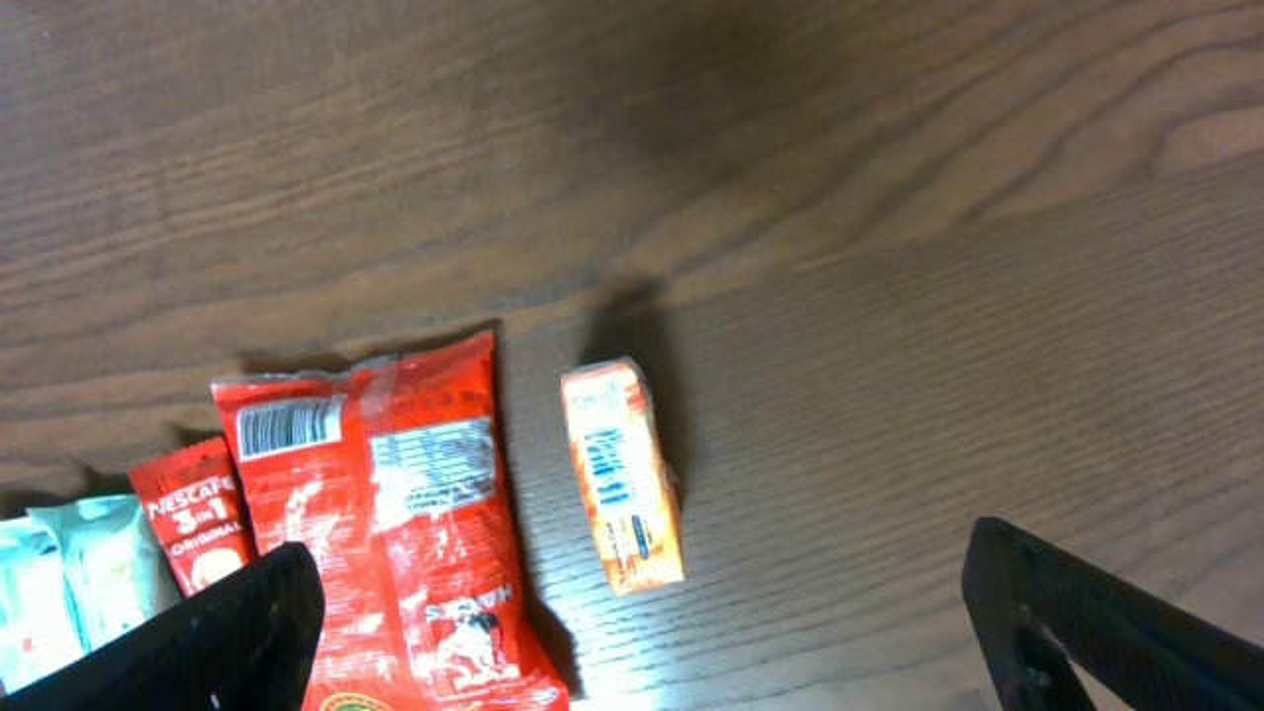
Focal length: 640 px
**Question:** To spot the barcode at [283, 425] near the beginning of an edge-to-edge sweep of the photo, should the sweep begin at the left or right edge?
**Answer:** left

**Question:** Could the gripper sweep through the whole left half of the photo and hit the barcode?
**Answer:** yes

